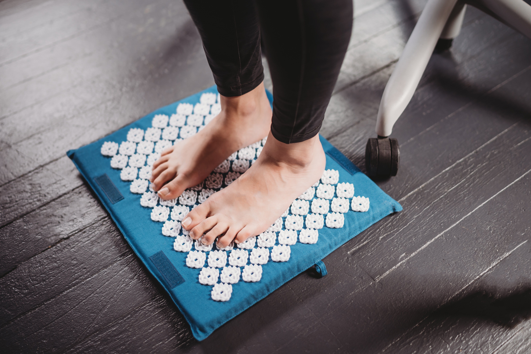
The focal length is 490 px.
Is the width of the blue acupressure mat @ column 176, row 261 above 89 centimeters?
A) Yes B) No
B
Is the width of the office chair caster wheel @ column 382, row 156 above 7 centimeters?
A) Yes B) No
B
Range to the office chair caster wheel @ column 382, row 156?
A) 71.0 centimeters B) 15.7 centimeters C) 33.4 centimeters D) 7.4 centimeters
A
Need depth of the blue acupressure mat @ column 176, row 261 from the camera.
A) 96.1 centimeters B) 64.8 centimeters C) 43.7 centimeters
B
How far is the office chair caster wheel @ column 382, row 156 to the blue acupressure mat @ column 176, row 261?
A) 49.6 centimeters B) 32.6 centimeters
B
